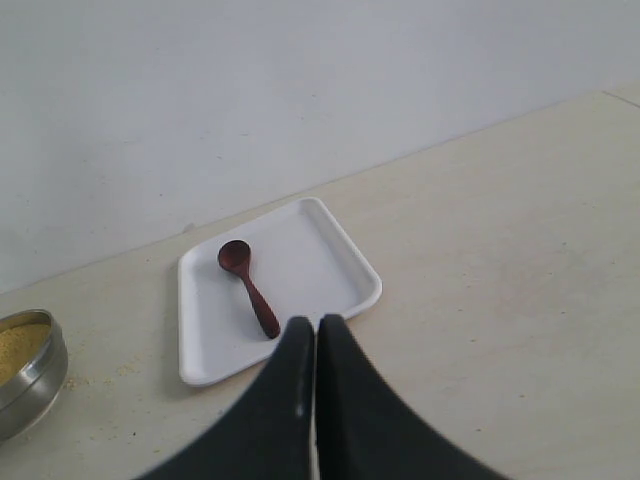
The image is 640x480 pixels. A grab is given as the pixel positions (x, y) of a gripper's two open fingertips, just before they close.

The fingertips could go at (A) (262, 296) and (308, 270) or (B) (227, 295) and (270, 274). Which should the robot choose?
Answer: B

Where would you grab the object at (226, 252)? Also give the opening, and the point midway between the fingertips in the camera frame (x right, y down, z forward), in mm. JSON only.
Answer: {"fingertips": [[237, 294], [264, 281]], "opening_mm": 31, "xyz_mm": [-72, 74, 525]}

